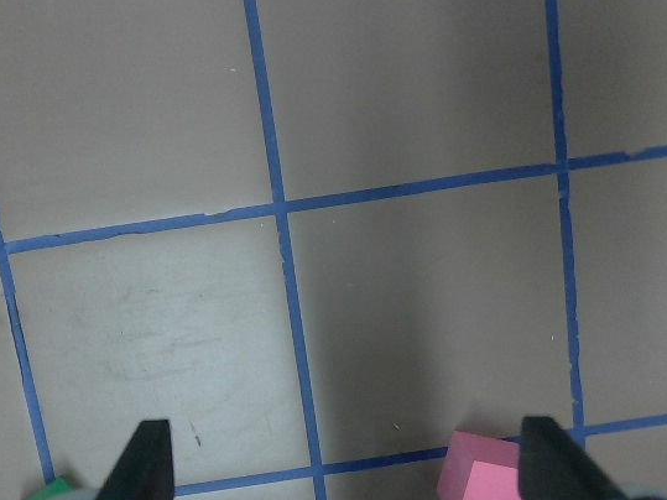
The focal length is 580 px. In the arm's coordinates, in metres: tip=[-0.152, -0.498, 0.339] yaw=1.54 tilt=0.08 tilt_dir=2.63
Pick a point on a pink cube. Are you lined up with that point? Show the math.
Pink cube: at (479, 480)
Spot straight below the gripper: (311, 282)
Error right in the image ≈ 0.131 m
Error up in the image ≈ -0.157 m
Image right, in the arm's axes = (cos(yaw), sin(yaw)) = (cos(1.54), sin(1.54)) = (0.031, 1.000)
Image up, in the arm's axes = (-sin(yaw), cos(yaw)) = (-1.000, 0.031)
Move = error right × image right + error up × image up = 0.131 × (0.031, 1.000) + (-0.157) × (-1.000, 0.031) = (0.161, 0.126) m
Goal = tip + move = (-0.152, -0.498) + (0.161, 0.126) = (0.009, -0.372) m
Distance to move = √(0.161² + 0.126²) = 0.204 m
Lined up (within 0.02 m)? 0.204 ≥ 0.02, so no
